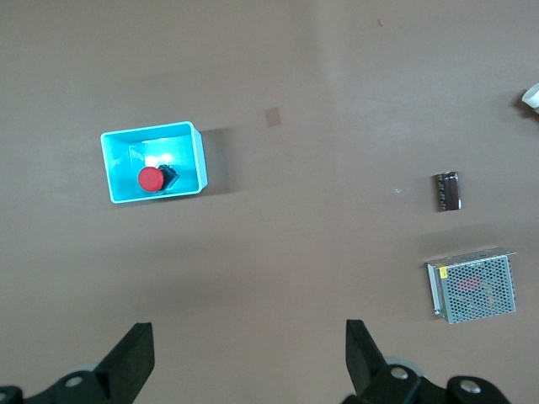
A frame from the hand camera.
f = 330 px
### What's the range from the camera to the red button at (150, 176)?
49.0 cm

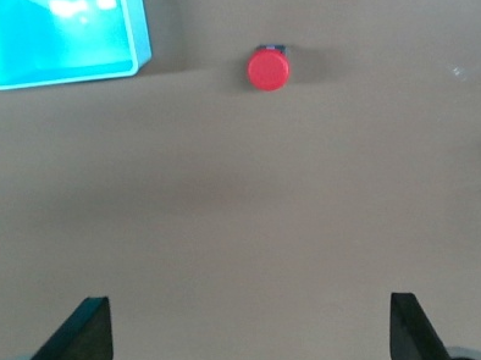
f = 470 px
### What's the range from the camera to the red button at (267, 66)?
43.5 cm

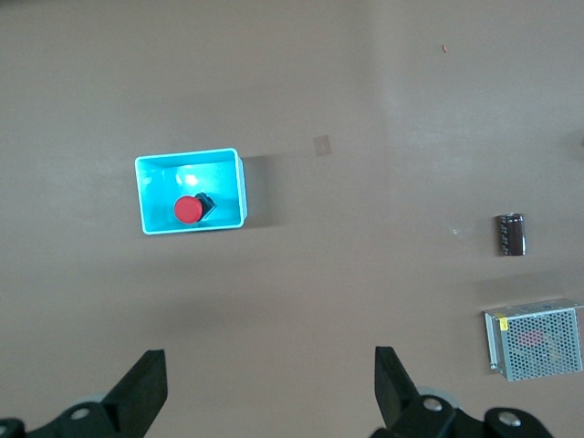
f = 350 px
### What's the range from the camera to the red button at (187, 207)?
48.2 cm

